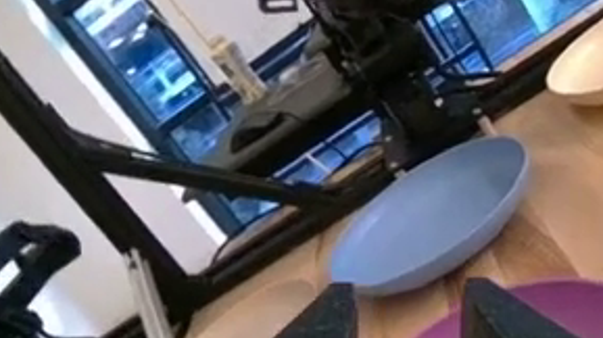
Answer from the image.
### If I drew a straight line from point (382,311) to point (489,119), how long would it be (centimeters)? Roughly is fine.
29 centimeters

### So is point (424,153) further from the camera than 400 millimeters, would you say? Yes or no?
Yes

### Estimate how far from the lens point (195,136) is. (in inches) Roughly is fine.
144 inches

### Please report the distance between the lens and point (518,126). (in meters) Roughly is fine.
0.68 meters

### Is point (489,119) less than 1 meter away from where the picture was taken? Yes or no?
Yes

